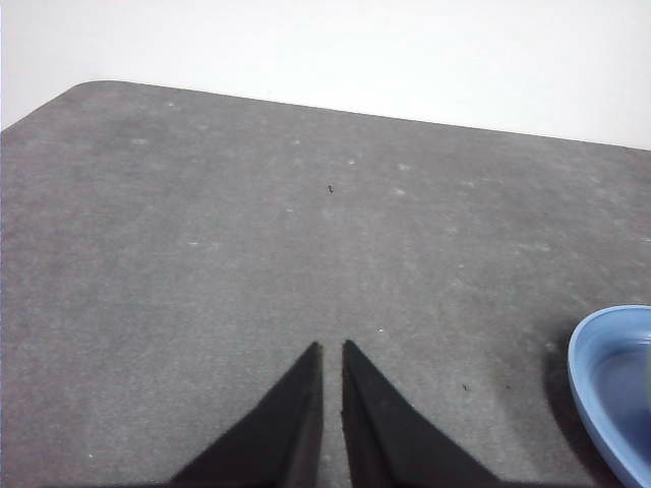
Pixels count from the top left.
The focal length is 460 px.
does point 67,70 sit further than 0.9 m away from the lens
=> no
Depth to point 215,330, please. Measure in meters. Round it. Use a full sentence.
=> Point 215,330 lies at roughly 0.29 m from the camera.
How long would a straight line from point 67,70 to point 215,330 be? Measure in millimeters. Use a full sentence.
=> The real-world distance between point 67,70 and point 215,330 is approximately 562 mm.
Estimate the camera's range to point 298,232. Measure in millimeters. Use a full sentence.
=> From where the picture was taken, point 298,232 is about 402 mm away.
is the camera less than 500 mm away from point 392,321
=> yes
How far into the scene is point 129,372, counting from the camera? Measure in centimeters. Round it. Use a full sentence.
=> The depth of point 129,372 is 26 cm.
